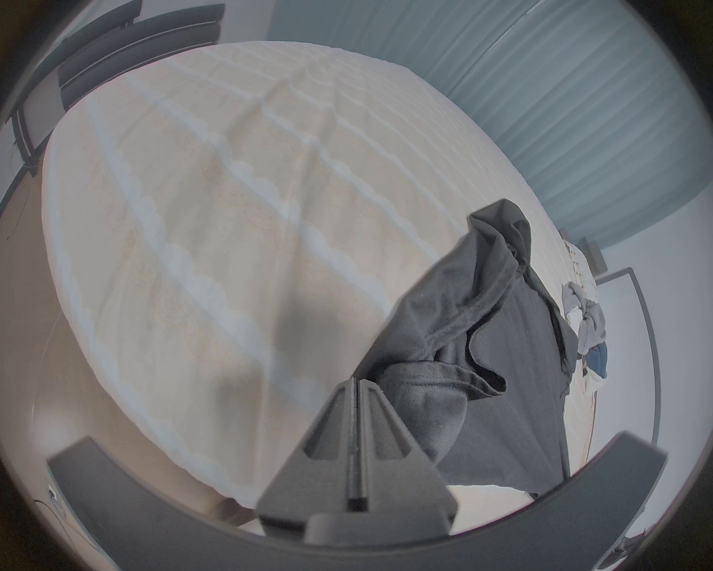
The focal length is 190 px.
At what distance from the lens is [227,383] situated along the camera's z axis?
0.259ft

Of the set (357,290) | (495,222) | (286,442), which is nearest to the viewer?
(286,442)

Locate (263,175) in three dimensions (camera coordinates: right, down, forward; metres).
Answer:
(-0.068, -0.081, 0.123)

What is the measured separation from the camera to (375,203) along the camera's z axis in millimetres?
159

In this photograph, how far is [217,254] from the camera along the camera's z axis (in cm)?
9.6

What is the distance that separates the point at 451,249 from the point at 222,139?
237 mm

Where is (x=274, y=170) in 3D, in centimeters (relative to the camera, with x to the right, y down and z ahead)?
(-6.2, -8.9, 12.8)

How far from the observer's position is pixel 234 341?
0.087 m

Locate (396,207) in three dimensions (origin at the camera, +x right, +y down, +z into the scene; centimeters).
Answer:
(3.8, -7.2, 16.9)

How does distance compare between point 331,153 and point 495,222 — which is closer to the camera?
point 331,153

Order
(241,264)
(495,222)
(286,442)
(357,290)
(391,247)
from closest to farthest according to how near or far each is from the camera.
(286,442), (241,264), (357,290), (391,247), (495,222)

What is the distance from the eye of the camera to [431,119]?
337mm

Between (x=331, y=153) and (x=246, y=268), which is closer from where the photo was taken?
(x=246, y=268)

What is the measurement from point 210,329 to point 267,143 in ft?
0.502

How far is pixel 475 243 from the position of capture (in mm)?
192

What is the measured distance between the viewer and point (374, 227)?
14.9 cm

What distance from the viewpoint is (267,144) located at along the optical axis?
133mm

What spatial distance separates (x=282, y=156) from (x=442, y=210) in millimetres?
177

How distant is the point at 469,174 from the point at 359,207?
11.51 inches

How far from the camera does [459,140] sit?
14.36 inches

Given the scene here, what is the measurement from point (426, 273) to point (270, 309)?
123 mm

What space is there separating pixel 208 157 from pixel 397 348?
0.194 m

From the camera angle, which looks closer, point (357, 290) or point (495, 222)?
point (357, 290)
